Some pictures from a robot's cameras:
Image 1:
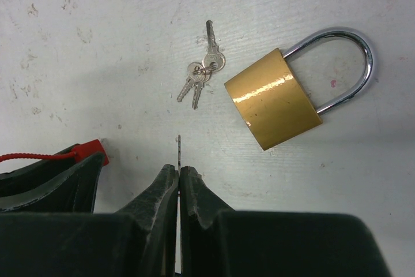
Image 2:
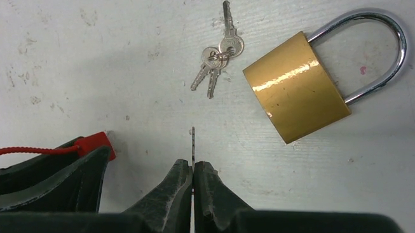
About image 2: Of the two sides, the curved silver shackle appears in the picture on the right.
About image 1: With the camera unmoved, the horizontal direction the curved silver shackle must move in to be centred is left.
